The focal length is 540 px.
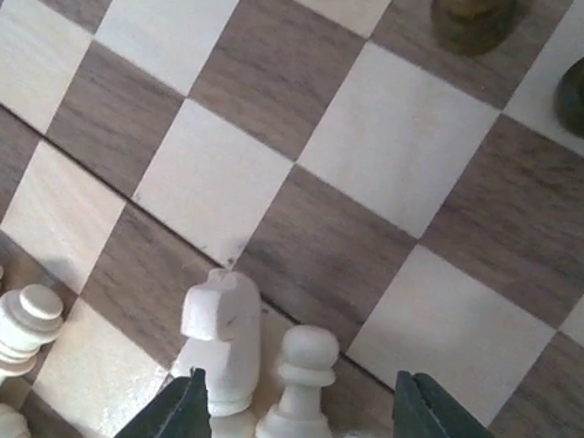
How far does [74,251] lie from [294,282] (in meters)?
0.058

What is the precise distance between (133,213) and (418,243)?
67 millimetres

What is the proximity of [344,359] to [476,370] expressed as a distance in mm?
26

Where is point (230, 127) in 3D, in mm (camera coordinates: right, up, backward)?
(-14, 21, -120)

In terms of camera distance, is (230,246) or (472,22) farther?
(230,246)

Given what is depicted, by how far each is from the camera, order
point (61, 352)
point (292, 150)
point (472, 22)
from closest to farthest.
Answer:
point (472, 22) → point (292, 150) → point (61, 352)

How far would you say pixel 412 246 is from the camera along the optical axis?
4.28 inches

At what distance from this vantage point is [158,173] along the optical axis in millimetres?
126

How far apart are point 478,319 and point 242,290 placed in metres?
0.047

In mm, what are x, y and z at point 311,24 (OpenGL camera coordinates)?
(4, 42, -115)

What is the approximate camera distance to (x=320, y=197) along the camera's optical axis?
114 millimetres

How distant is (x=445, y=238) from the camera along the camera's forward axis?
0.107 metres

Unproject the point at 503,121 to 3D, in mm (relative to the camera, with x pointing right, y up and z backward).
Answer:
(41, 19, -103)

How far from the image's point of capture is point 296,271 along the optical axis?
0.116 meters

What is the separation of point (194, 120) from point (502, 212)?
6.9cm

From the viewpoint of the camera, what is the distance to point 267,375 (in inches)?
4.66

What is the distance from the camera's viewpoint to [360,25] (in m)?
0.111

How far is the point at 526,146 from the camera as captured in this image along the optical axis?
4.03 inches

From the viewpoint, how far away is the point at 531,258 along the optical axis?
10.2 cm

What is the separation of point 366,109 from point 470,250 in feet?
0.116

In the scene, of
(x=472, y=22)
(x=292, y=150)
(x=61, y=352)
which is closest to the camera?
(x=472, y=22)

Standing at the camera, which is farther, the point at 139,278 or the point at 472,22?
the point at 139,278
